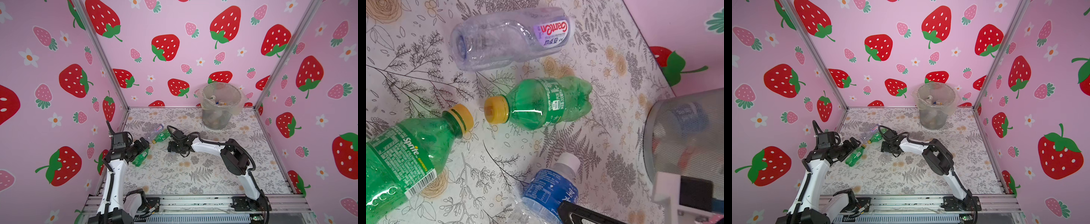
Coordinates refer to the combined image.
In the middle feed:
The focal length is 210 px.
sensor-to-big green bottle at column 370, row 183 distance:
12.4 cm
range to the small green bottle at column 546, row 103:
25.9 cm
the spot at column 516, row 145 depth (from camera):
29.6 cm
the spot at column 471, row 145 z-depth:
24.7 cm
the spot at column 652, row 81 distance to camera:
59.9 cm
